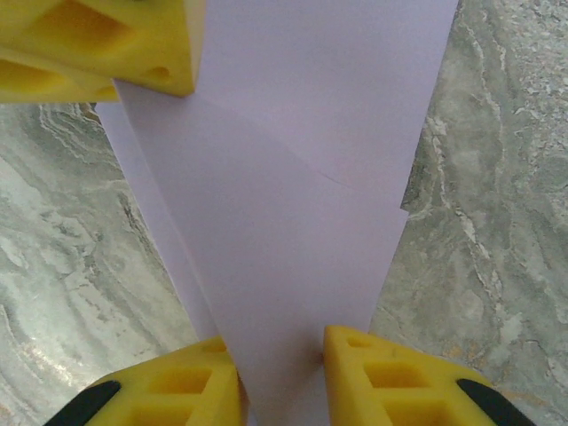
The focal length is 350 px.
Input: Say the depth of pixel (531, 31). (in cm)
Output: 11.7 cm, roughly.
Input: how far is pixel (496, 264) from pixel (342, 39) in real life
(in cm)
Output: About 8.5 cm.
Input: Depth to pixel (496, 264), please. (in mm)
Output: The camera is 105 mm from pixel (496, 264).
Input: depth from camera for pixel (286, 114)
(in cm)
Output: Estimated at 10.5 cm.
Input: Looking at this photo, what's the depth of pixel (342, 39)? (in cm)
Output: Estimated at 11.0 cm.
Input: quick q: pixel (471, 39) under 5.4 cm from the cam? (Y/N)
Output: N
